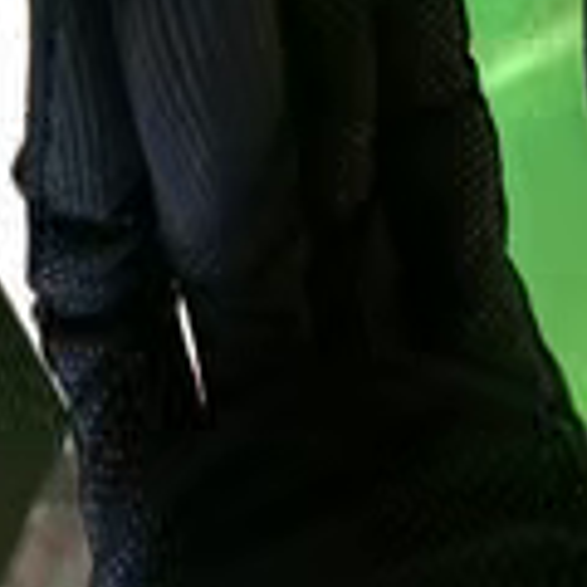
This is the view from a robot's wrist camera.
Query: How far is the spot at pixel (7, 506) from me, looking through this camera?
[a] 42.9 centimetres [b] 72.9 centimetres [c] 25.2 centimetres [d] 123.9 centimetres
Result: b
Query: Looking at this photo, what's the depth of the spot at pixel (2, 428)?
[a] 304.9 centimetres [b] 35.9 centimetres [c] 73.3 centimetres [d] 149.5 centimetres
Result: c
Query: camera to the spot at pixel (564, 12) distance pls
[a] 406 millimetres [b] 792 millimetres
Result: b
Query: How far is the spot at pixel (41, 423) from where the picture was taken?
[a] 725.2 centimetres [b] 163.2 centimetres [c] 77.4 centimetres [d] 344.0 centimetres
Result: c
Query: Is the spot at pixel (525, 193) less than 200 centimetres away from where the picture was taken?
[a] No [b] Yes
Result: b
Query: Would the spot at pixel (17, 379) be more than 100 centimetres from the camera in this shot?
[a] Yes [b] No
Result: b
